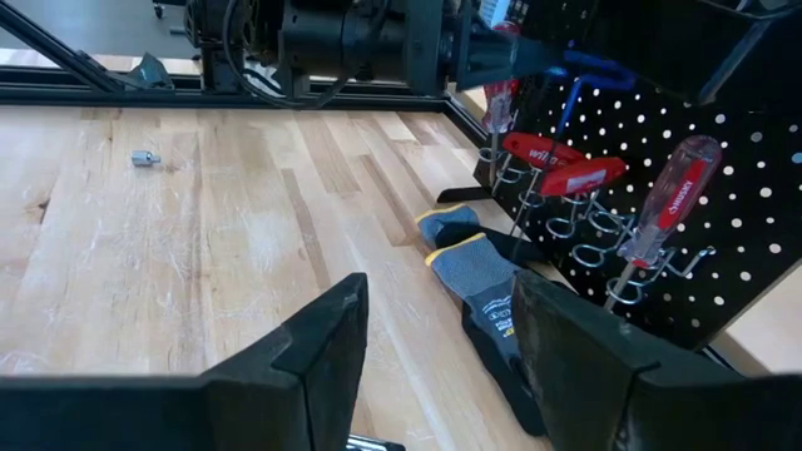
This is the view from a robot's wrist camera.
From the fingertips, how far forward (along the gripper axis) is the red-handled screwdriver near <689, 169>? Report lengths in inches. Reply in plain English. Around 5 inches to go.
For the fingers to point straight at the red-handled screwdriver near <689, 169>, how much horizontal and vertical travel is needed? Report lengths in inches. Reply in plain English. The offset is 6 inches to the right and 0 inches up.
